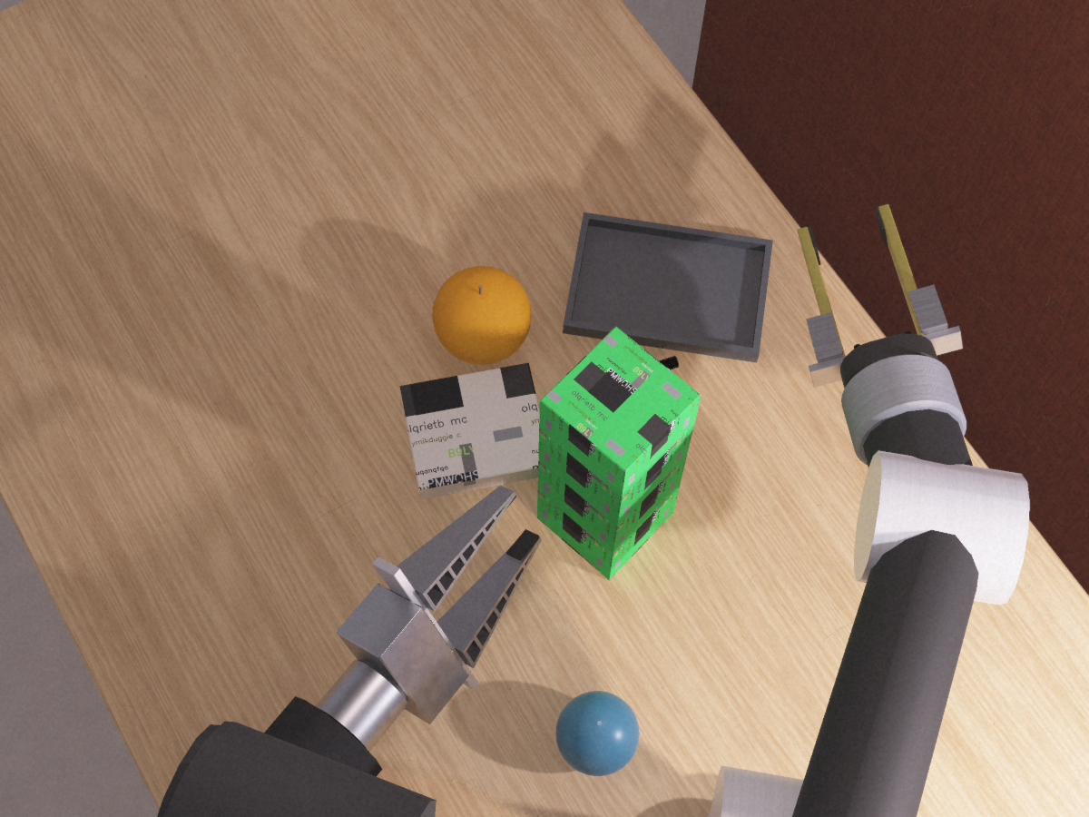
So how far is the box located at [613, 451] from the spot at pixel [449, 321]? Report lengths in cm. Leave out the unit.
24.8
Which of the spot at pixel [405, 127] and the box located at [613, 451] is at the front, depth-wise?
box located at [613, 451]
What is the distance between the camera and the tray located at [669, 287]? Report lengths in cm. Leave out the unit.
126.6
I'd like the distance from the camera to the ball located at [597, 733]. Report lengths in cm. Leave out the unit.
106.4
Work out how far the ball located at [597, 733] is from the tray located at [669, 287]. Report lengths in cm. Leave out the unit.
37.5
